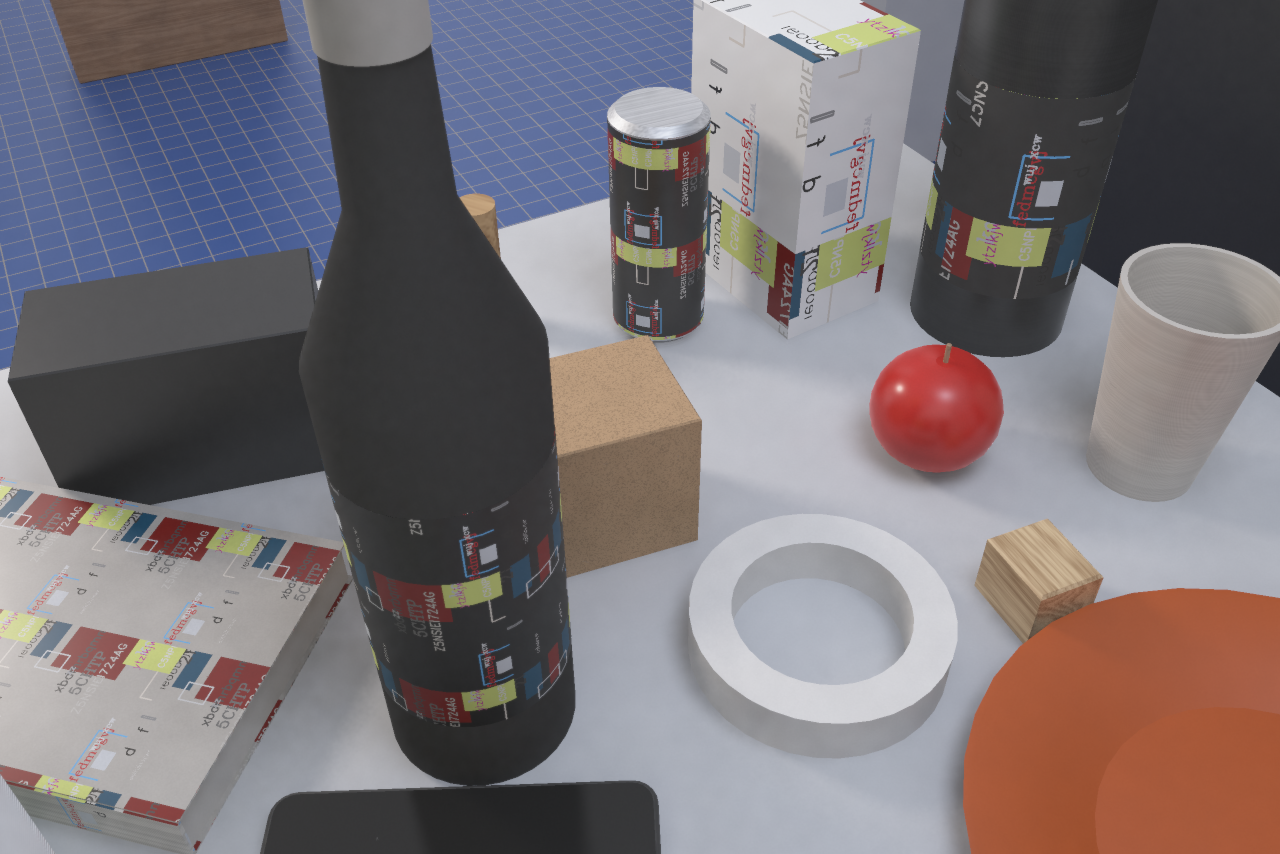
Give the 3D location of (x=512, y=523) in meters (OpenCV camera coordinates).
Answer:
(-0.040, 0.031, 0.366)

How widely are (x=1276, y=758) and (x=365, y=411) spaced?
0.38m

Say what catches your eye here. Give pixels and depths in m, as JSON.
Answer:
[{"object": "block", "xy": [1035, 577], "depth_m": 0.484}, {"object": "can", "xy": [658, 211], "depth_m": 0.599}]

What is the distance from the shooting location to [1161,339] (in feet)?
1.63

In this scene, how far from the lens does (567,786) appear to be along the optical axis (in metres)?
0.44

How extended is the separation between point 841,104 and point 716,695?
0.30m

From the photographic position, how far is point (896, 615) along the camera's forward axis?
0.51 meters

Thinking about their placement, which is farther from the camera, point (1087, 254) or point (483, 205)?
point (1087, 254)

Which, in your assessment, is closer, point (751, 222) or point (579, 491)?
point (579, 491)

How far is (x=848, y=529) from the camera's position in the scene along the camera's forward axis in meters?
0.52

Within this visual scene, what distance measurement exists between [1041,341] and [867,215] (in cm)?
12.2

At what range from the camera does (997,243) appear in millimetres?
602

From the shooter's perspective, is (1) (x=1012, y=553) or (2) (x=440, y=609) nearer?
(2) (x=440, y=609)

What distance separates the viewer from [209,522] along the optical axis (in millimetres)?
526

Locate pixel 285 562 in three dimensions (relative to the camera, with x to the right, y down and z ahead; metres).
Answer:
(-0.156, 0.059, 0.507)

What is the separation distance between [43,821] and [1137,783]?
42.0 centimetres

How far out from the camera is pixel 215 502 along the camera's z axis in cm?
56.8

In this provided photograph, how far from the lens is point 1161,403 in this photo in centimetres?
51.9
